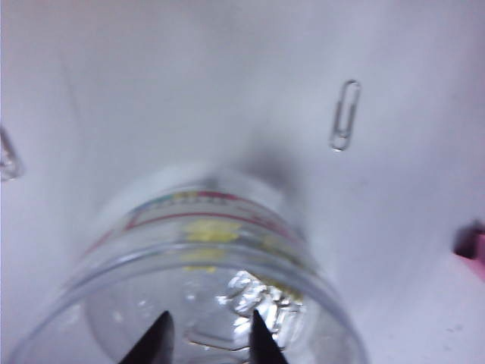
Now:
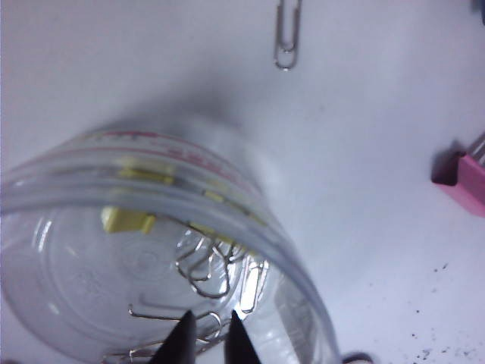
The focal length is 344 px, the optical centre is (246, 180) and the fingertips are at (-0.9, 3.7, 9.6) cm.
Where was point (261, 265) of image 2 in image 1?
[300, 310]
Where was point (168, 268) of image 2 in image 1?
[220, 303]
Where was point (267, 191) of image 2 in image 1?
[313, 249]
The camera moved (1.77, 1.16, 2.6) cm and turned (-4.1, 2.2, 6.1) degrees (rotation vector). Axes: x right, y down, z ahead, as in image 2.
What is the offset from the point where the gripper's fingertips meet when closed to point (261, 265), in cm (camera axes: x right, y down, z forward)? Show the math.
In image 1: (300, 310)
Lens distortion: small
With the camera's turn undone = (300, 310) rotated by (4.1, -2.2, -6.1) degrees = (297, 276)
Parallax in x = 297 - 261 = 36 px
Pixels from centre = 297 - 246 = 51 px
Depth = (focal length × move right - pixels from centre × move ahead) / parallax = (344 × 1.77 - 51 × 2.6) / 36 = (608.88 - 132.6) / 36 = 476.28 / 36 = 13.2 cm
Right of the camera = (x - centre x) × depth / focal length = (261 - 246) × 13.2 / 344 = 0.6 cm
Down from the camera = (y - centre y) × depth / focal length = (265 - 180) × 13.2 / 344 = 3.3 cm
From the fingertips = (right, down, depth) - fingertips = (0.6, 3.3, 13.2) - (-0.9, 3.7, 9.6) = (1.5, -0.4, 3.6) cm
Between the fingers? no
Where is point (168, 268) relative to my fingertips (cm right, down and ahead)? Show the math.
In image 1: (220, 303)
Lens distortion: small
With the camera's turn undone = (220, 303) rotated by (4.1, -2.2, -6.1) degrees = (219, 279)
Parallax in x = 219 - 168 = 51 px
Pixels from centre = 219 - 246 = -27 px
Depth = (focal length × move right - pixels from centre × move ahead) / parallax = (344 × 1.77 - (-27) × 2.6) / 51 = (608.88 - (-70.2)) / 51 = 679.08 / 51 = 13.3 cm
Right of the camera = (x - centre x) × depth / focal length = (168 - 246) × 13.3 / 344 = -3.0 cm
Down from the camera = (y - centre y) × depth / focal length = (268 - 180) × 13.3 / 344 = 3.4 cm
From the fingertips = (right, down, depth) - fingertips = (-3.0, 3.4, 13.3) - (-0.9, 3.7, 9.6) = (-2.1, -0.3, 3.7) cm
Between the fingers? no
